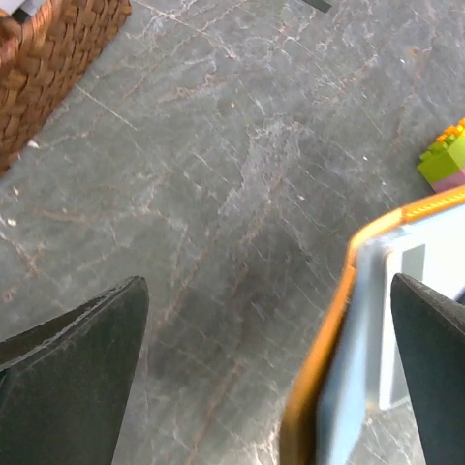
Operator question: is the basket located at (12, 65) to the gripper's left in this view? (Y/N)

Y

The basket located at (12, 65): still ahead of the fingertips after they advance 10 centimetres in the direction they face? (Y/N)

N

